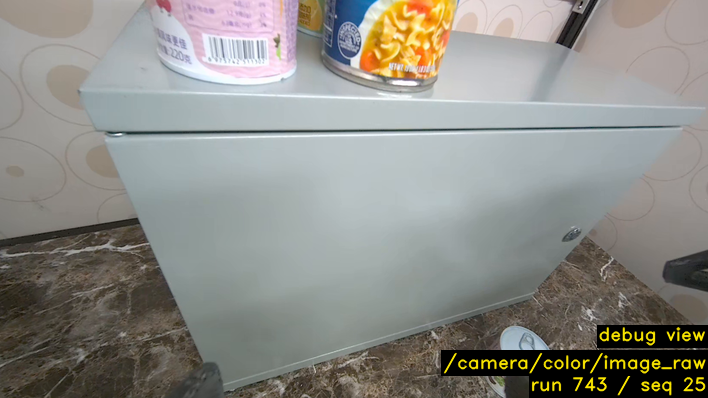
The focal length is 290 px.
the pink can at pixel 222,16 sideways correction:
Left by 6 centimetres.
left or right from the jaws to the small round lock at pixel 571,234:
Right.
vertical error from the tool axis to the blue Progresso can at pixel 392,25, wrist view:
Up by 10 centimetres.
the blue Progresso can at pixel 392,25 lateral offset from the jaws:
Right by 2 centimetres.
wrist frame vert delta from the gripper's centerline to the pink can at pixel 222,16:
Up by 10 centimetres.
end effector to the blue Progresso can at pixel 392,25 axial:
12 centimetres.
